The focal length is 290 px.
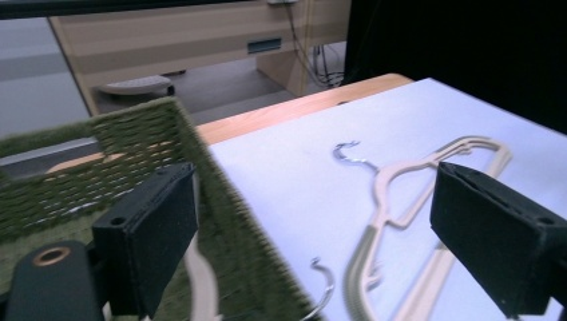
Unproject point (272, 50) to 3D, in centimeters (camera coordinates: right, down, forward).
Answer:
(-6.8, -63.2, 165.9)

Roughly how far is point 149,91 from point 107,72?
1.697ft

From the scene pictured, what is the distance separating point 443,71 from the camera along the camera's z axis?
3.907ft

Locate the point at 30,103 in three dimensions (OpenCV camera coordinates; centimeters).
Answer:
(-98.8, -22.2, 112.0)

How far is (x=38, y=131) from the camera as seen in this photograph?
0.903 feet

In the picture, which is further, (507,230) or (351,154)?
(351,154)

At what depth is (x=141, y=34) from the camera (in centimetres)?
125.8

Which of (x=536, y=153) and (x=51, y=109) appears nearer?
(x=536, y=153)

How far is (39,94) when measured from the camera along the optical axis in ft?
3.690

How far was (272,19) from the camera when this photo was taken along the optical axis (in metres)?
1.548

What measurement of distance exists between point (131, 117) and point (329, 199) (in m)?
0.256

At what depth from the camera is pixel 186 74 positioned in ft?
7.098

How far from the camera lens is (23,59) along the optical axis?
3.434ft

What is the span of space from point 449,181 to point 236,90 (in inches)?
78.95

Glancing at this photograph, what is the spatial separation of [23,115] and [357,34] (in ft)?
5.120

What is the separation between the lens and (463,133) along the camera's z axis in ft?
1.726

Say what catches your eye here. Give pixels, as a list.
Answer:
- basket (237,257)

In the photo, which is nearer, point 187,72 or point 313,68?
point 313,68
